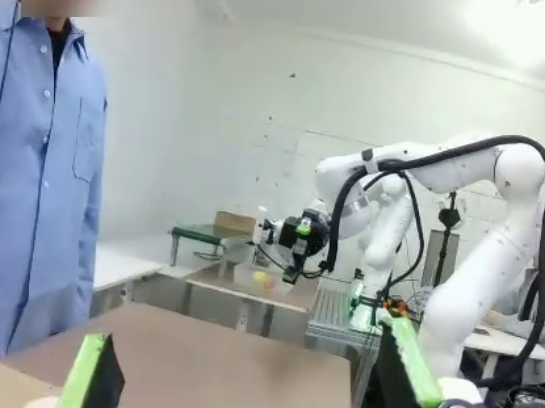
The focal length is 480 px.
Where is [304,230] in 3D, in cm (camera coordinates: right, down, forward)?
(6.1, 5.1, 92.1)

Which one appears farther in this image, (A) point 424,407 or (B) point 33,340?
(B) point 33,340

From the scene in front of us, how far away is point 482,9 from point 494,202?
1.46 m

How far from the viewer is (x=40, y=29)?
0.68m

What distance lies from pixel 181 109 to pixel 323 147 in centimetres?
113.5

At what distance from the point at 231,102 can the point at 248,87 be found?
176 mm

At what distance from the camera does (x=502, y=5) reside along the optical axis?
2.31 metres

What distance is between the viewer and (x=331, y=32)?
338.2cm

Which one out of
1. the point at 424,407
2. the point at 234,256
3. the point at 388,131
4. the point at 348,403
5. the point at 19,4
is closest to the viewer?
the point at 424,407

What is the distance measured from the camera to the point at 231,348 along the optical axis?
1.03 metres

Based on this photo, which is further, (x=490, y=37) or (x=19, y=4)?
(x=490, y=37)

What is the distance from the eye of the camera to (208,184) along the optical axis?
142.05 inches

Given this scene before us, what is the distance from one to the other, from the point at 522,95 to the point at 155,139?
275.6 cm

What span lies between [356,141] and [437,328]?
263.4 cm

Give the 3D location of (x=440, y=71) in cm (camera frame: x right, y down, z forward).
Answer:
(124.1, -96.7, 327.0)

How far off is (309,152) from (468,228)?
1.30 meters

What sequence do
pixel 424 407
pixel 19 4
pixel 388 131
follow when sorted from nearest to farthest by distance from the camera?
1. pixel 424 407
2. pixel 19 4
3. pixel 388 131

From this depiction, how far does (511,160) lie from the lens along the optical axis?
83.9cm

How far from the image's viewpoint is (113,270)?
5.067 feet

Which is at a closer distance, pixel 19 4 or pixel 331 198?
pixel 19 4

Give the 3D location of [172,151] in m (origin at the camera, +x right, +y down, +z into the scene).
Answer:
(-0.775, -0.411, 3.648)

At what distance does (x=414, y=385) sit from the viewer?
105mm

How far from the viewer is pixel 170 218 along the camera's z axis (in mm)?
3684
